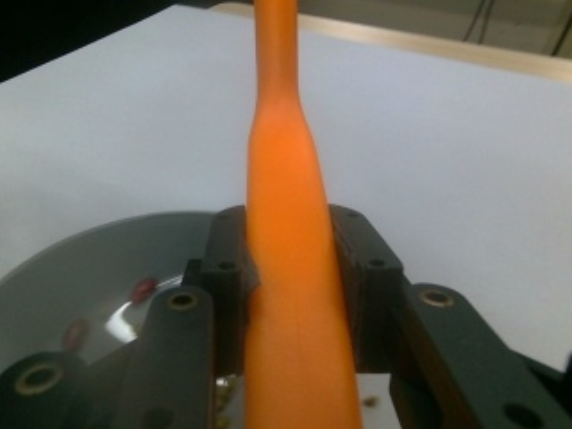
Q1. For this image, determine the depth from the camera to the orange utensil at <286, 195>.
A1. The camera is 4 in from the orange utensil at <286, 195>.

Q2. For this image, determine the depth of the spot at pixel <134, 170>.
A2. The camera is 10 in from the spot at pixel <134, 170>.

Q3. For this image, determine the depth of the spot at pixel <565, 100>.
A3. The camera is 13 in from the spot at pixel <565, 100>.

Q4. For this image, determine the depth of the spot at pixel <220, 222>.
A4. The camera is 4 in from the spot at pixel <220, 222>.

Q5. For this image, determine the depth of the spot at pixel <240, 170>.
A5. The camera is 10 in from the spot at pixel <240, 170>.

